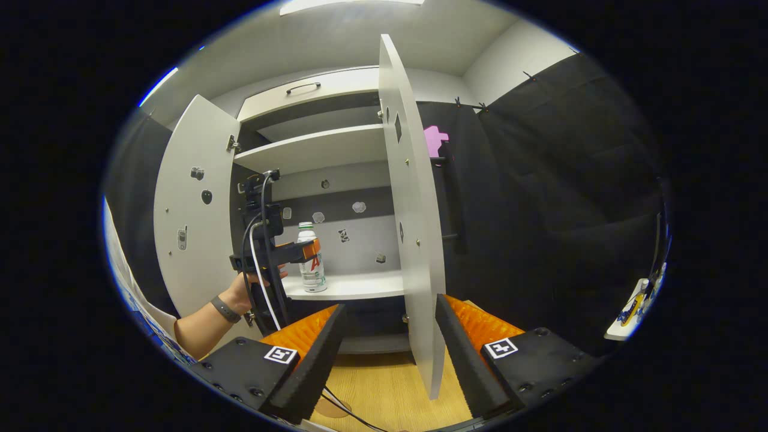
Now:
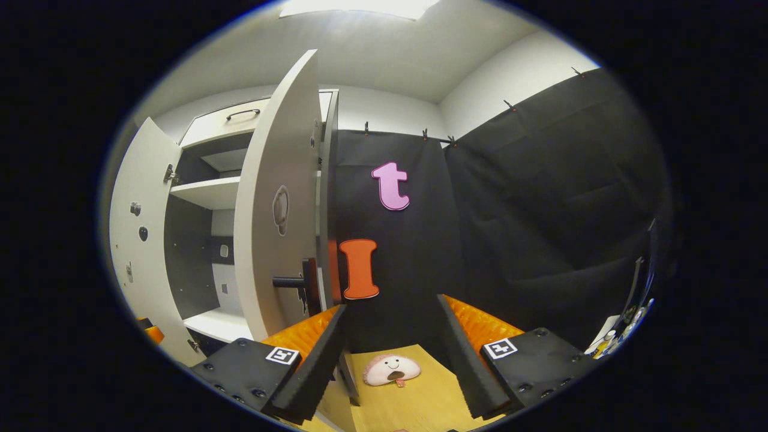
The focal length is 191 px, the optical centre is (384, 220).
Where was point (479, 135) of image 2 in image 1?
[506, 101]
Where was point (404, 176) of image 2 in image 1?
[446, 137]
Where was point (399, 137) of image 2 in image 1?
[435, 104]
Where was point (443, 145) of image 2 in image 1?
[476, 110]
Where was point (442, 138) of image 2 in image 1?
[474, 104]
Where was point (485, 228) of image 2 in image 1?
[524, 182]
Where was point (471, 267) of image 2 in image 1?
[514, 220]
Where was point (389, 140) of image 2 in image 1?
[426, 108]
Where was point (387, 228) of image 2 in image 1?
[439, 182]
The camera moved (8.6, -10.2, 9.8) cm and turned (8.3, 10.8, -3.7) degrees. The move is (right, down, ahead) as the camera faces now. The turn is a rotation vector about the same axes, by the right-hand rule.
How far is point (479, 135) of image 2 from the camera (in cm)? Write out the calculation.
In image 1: (506, 101)
Lens distortion: too large to triangulate
Estimated depth: about 86.9 cm
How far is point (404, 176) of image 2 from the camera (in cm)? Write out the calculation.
In image 1: (446, 137)
Lens distortion: too large to triangulate
Estimated depth: about 95.2 cm
